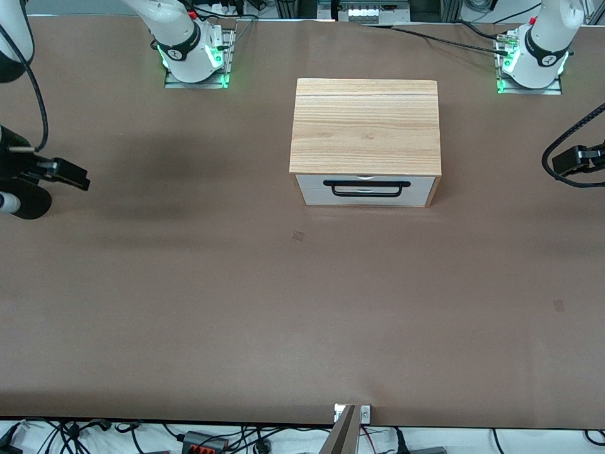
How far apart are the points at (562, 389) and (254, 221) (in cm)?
88.5
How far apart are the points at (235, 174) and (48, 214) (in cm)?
52.1
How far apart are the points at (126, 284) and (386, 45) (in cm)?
102.9
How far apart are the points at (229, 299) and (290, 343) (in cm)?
19.7
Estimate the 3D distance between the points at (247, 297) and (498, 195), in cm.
73.4
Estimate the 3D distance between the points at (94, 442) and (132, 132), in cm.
82.9
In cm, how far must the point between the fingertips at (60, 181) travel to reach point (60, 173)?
11.4
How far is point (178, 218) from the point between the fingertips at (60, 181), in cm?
39.6
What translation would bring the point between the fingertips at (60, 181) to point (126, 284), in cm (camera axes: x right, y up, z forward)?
-6.5, -22.9, 32.8
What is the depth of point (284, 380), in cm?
99.3
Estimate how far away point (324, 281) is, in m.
1.07
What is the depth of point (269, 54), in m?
1.31
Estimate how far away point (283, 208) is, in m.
1.14
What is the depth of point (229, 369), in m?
1.00
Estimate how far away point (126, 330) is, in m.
1.03
